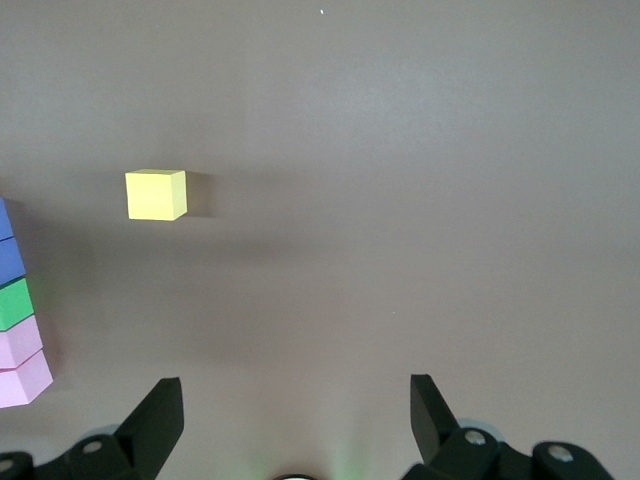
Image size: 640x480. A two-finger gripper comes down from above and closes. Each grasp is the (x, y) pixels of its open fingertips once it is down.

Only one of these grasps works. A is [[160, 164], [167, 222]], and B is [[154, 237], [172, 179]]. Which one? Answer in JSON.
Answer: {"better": "A", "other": "finger_hits_object"}

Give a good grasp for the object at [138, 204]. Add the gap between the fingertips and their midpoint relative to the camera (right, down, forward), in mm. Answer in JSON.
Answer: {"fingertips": [[156, 222], [160, 164]], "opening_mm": 83, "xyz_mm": [-230, -67, 542]}

